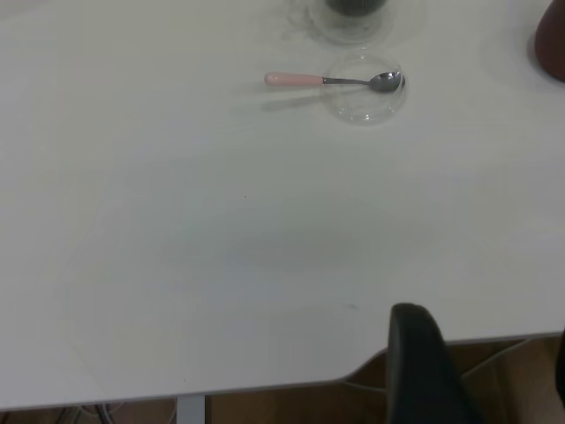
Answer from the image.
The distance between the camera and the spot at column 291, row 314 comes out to 475 millimetres.
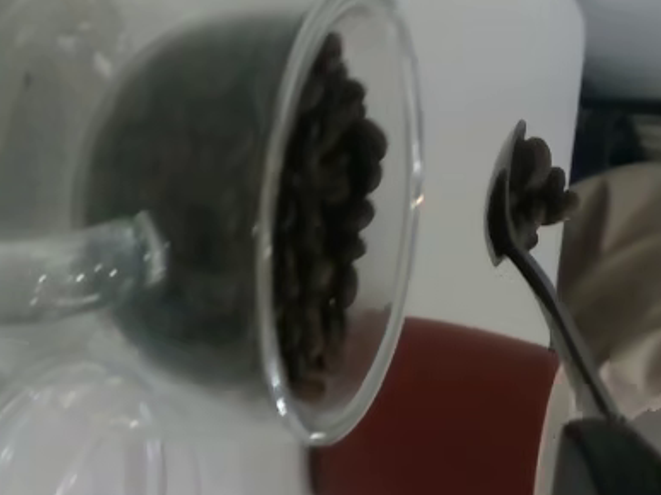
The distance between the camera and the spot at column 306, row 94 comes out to 186 millimetres.
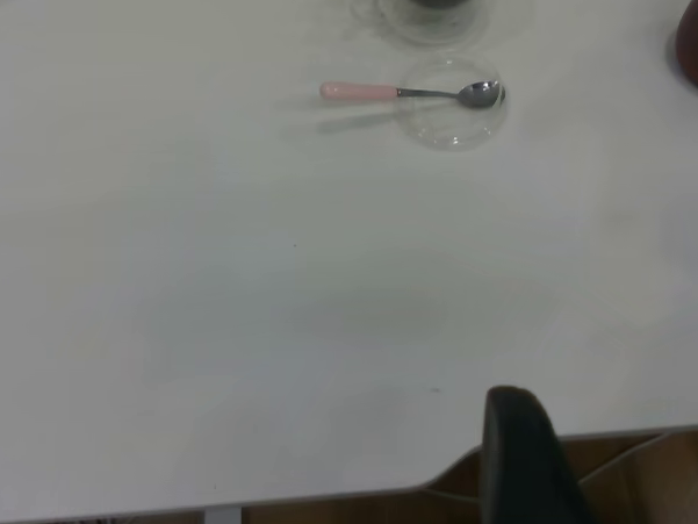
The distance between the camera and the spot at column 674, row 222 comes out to 519 millimetres.
